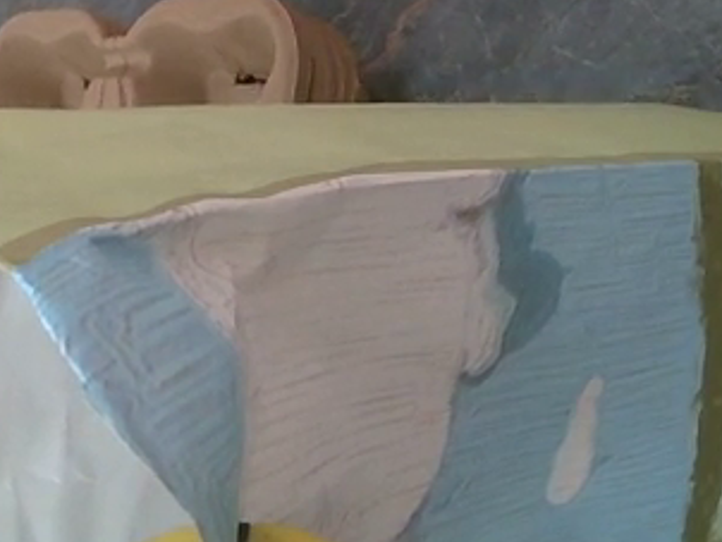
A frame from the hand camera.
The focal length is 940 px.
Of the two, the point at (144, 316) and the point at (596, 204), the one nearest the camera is the point at (144, 316).
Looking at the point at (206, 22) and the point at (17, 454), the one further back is the point at (206, 22).
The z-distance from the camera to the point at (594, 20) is 38 centimeters.
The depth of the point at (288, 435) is 10 centimeters.
